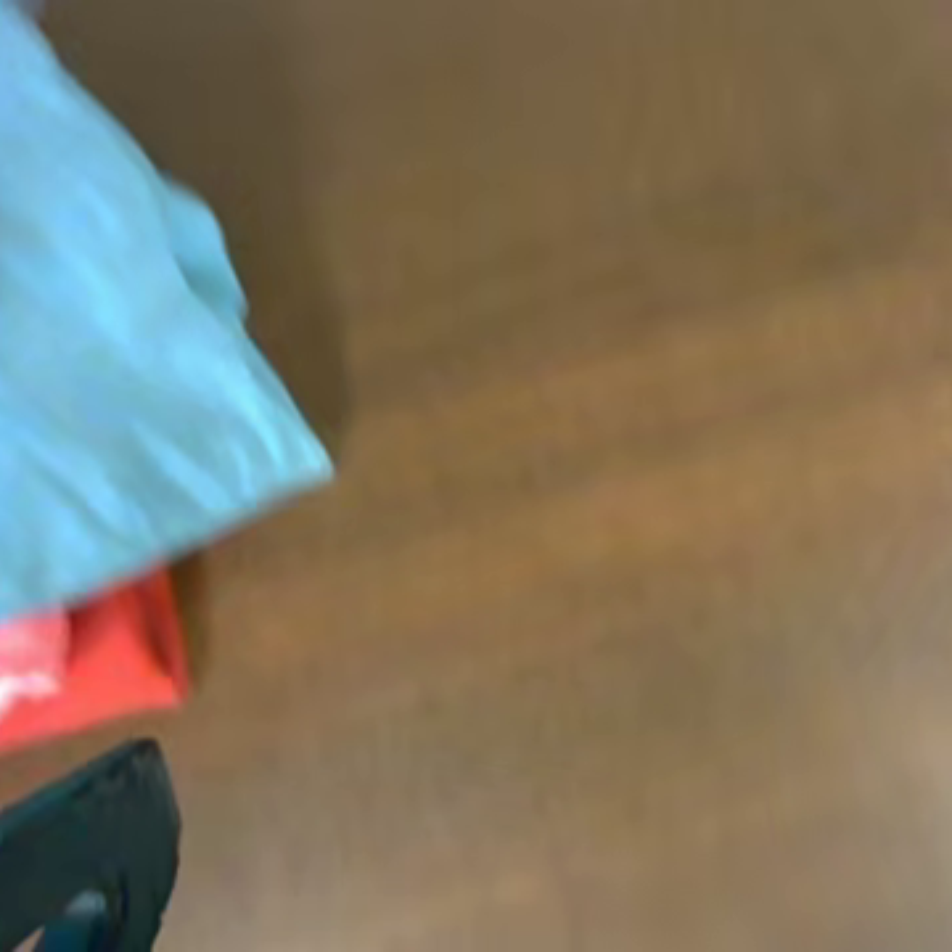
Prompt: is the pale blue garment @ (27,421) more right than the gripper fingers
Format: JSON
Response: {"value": false}

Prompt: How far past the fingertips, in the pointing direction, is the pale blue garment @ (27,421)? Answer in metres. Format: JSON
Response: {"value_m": 0.135}

